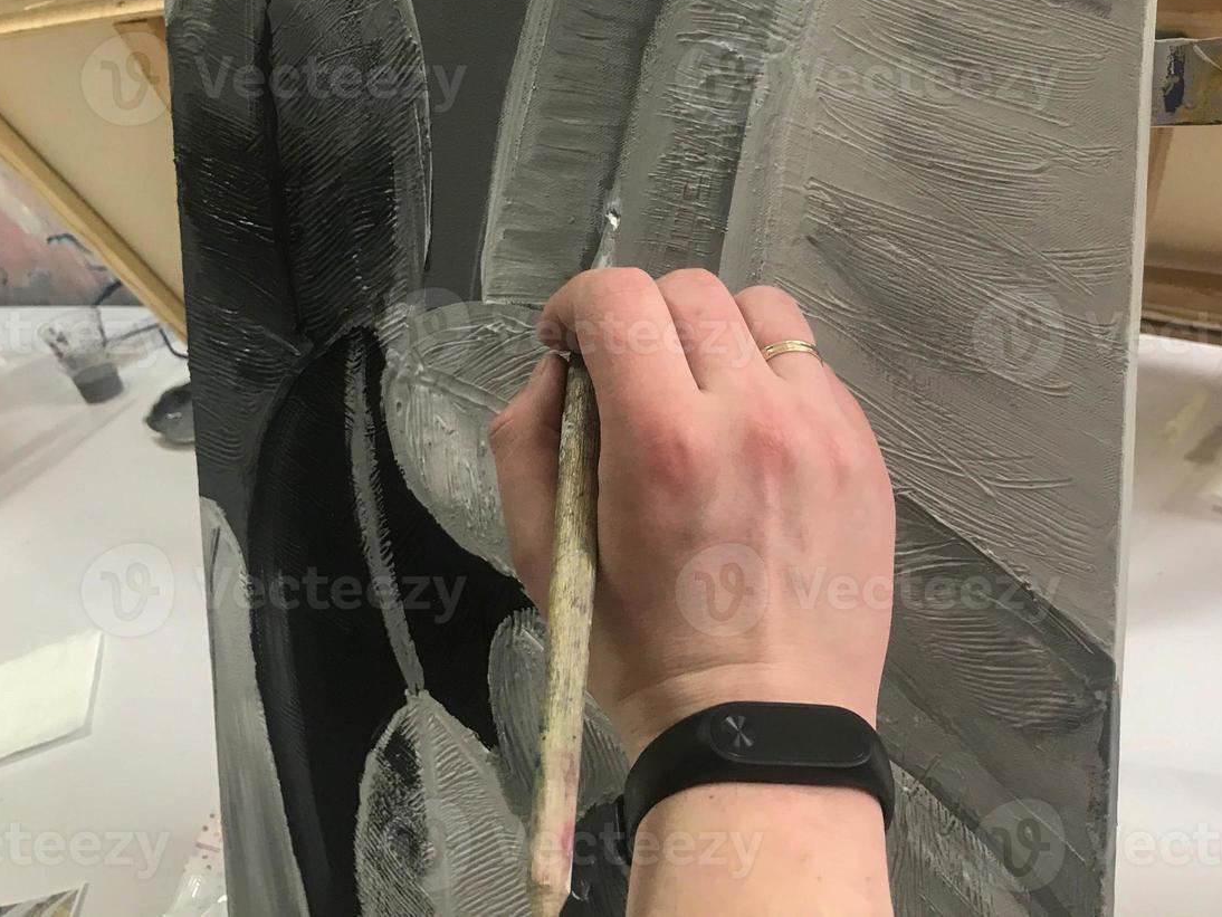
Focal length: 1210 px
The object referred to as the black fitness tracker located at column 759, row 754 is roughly 6.0 cm long.
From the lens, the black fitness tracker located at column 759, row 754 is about 28.0 cm away.
